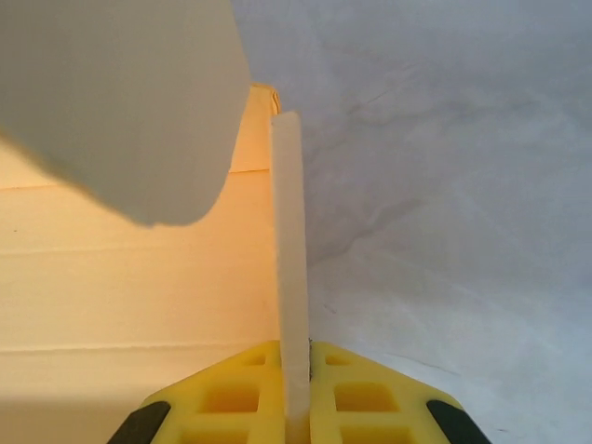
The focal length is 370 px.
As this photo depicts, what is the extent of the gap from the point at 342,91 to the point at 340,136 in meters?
0.014

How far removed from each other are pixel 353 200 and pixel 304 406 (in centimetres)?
7.3

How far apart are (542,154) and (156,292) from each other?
0.120 m

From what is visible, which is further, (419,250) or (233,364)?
(419,250)

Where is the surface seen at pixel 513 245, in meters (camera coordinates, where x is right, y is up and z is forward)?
(0.067, -0.007, 0.113)

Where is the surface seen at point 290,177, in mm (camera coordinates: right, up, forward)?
(-1, 8, 64)

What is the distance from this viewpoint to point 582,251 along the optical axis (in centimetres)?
10.9

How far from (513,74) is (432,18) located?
1.14 inches

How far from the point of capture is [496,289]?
0.378ft

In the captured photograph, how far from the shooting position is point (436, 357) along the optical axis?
12.2cm

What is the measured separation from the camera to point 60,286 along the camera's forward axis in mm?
107

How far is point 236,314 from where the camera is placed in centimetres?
10.4

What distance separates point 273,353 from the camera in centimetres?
8.0

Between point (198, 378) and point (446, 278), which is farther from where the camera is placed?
point (446, 278)

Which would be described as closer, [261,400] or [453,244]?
[261,400]

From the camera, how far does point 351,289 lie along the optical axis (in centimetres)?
12.5

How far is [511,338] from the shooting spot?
0.382ft

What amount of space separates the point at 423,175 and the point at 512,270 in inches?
1.58

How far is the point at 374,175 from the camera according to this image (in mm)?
118

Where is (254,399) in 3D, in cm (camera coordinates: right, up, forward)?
(-0.8, -3.4, 6.9)

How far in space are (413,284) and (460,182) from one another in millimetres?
35
